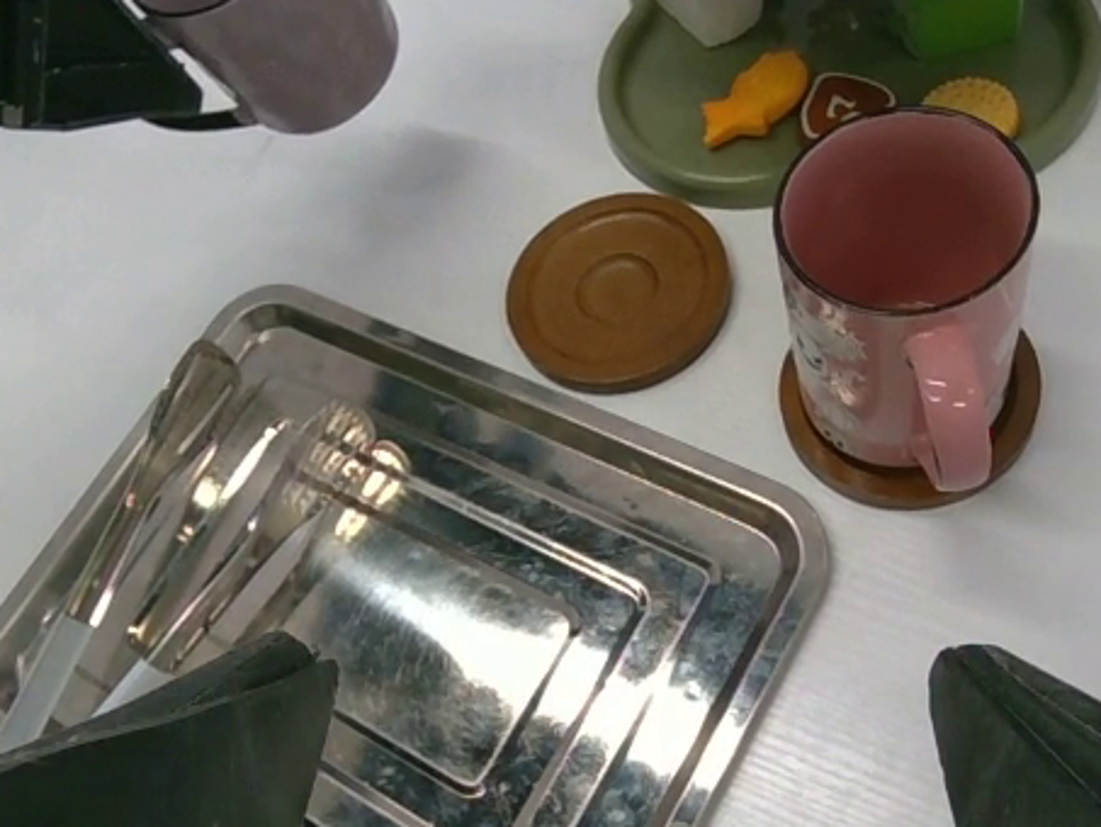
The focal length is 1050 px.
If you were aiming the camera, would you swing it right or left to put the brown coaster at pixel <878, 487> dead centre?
Right

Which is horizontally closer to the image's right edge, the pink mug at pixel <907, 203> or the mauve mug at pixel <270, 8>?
The pink mug

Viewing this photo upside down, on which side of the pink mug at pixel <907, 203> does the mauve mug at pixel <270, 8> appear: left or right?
Right

